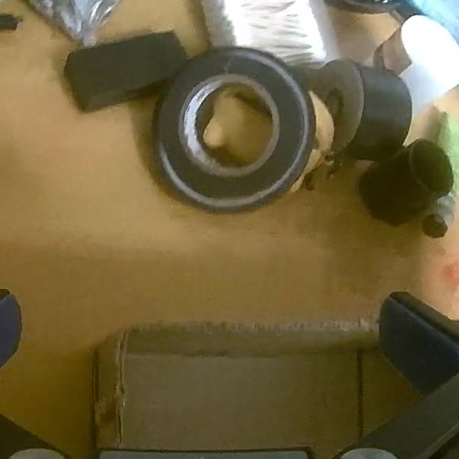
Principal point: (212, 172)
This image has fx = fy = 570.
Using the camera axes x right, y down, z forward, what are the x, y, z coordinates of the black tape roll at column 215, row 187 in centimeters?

(0.4, 0.7, 26.0)

